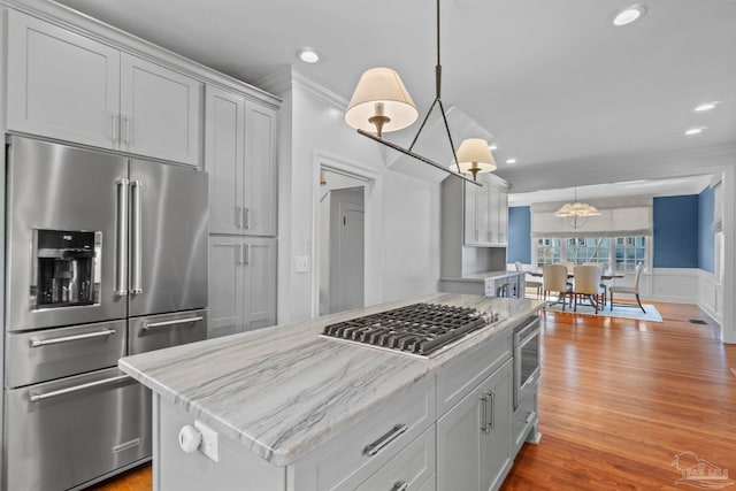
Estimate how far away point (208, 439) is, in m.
0.925
